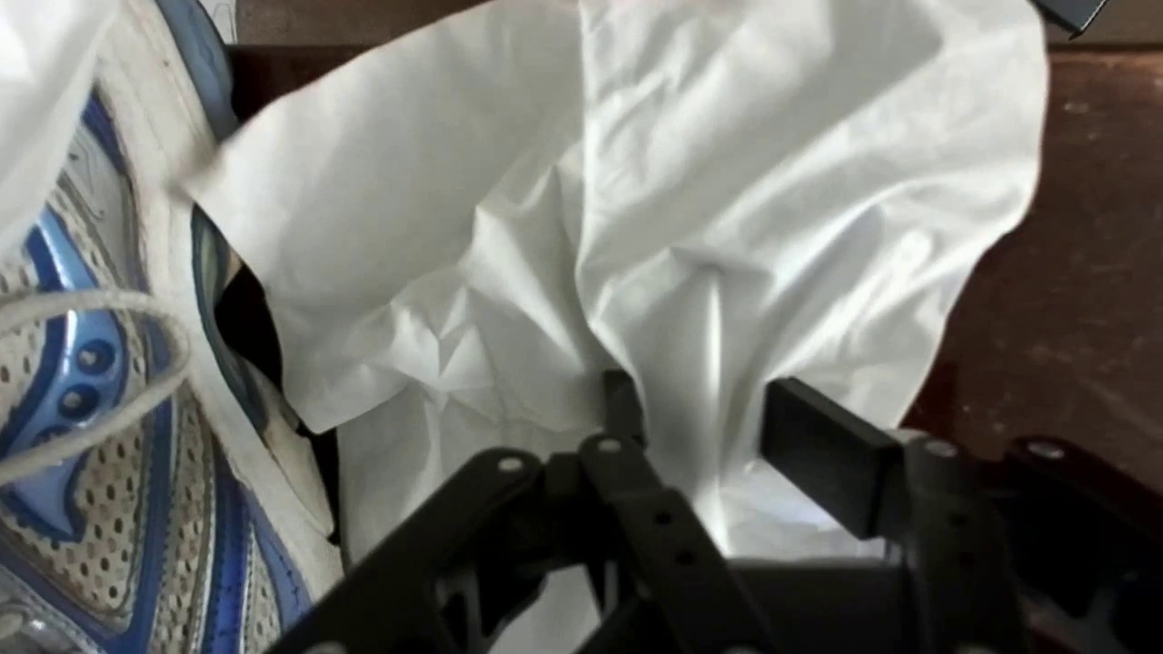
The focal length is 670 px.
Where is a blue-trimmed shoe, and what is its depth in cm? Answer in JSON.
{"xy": [173, 490], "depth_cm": 15.7}
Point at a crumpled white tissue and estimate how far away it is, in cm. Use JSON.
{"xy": [781, 181], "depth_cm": 13.6}
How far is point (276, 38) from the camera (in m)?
0.183
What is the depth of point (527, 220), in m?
0.153
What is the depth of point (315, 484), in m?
0.191
